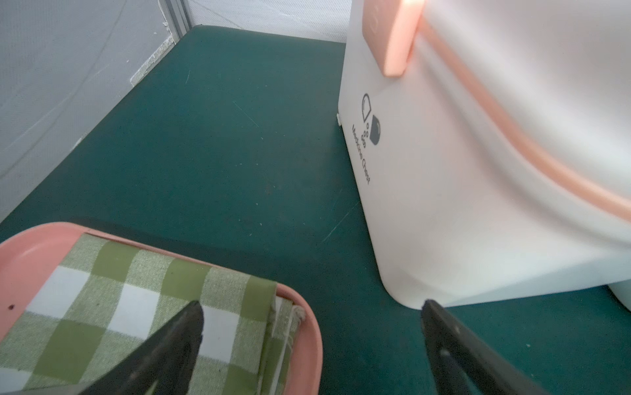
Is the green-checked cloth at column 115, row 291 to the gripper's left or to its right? Hmm, left.
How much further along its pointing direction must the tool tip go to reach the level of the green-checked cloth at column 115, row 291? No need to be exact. Approx. 3 centimetres.
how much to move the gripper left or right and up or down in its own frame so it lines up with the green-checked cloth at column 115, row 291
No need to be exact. Move 12 centimetres to the left and 2 centimetres down.
